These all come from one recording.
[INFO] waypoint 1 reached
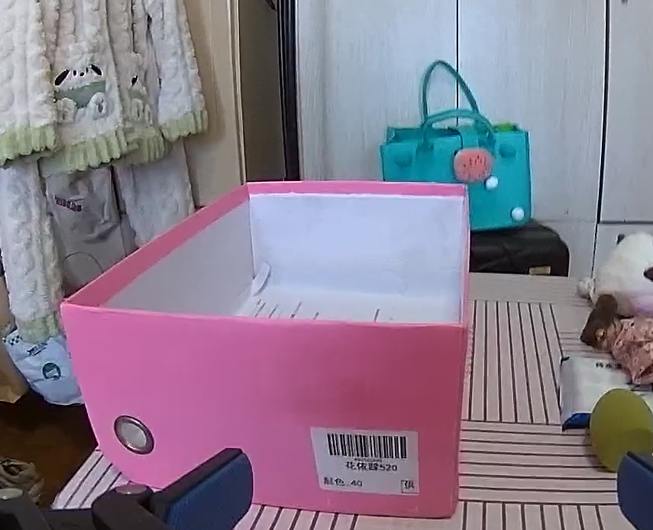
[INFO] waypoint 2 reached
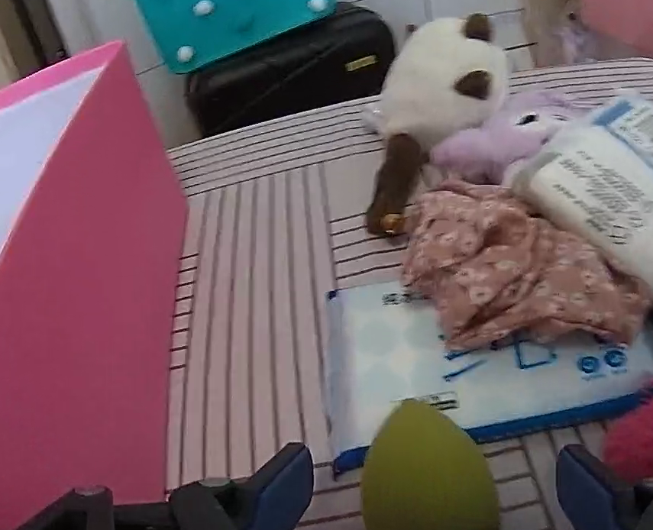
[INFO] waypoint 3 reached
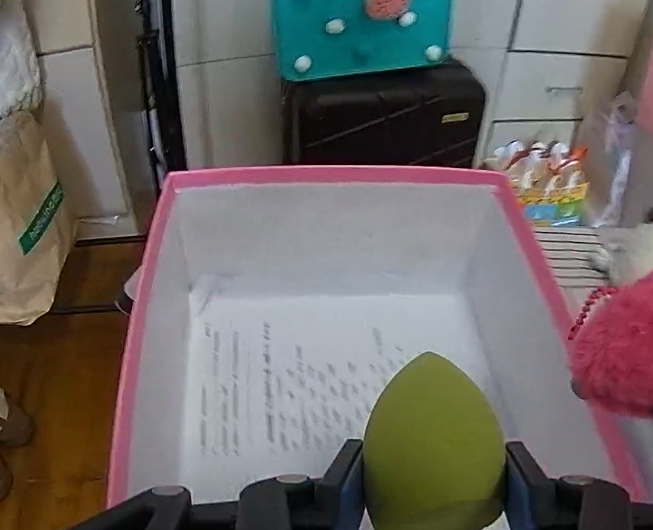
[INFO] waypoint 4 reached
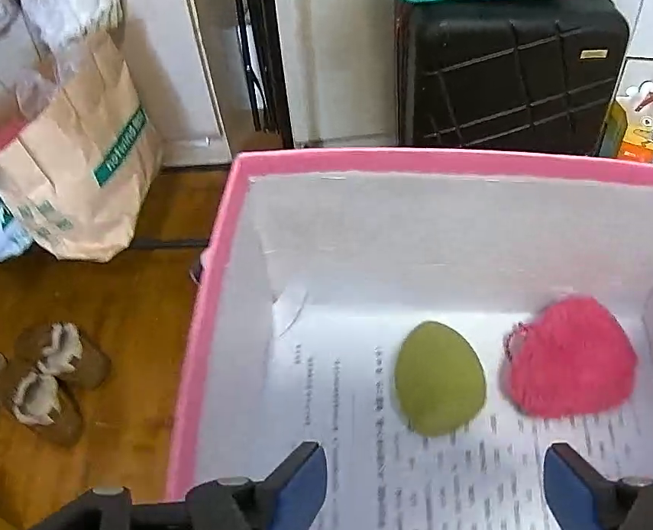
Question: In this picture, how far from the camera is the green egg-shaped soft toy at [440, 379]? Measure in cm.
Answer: About 23.9 cm

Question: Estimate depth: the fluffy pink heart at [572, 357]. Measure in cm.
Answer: About 23.6 cm

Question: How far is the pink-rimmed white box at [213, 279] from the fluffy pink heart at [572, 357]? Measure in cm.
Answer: About 15.9 cm

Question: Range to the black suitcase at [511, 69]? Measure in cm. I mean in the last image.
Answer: About 78.8 cm

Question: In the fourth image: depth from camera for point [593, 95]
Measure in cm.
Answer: About 83.5 cm

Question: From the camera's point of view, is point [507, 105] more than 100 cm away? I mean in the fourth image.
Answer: No

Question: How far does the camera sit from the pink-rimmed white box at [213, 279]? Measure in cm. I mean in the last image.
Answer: About 18.7 cm

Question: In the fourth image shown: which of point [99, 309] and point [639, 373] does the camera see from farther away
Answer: Point [99, 309]

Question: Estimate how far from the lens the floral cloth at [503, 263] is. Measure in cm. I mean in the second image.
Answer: About 18.5 cm

